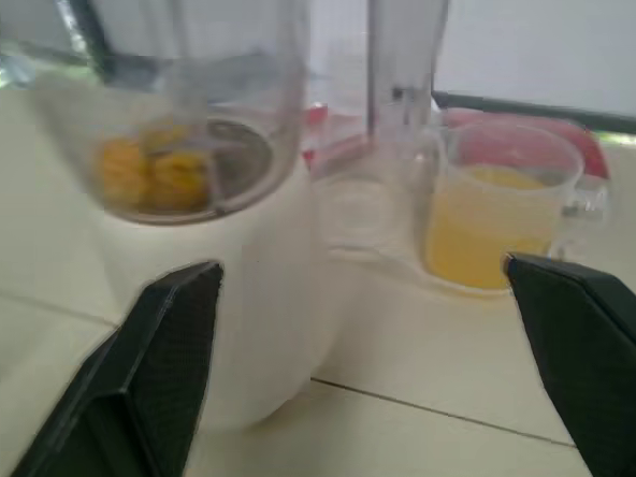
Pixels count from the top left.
Query: Distance of point 380,379 from the lens?
Result: roughly 27.9 cm
Query: Distance of point 416,414 from the lens?
Result: roughly 26.2 cm
Query: Distance of point 404,400 from the lens?
Result: roughly 26.8 cm
Query: Distance of point 406,425 from the lens?
Result: roughly 25.6 cm
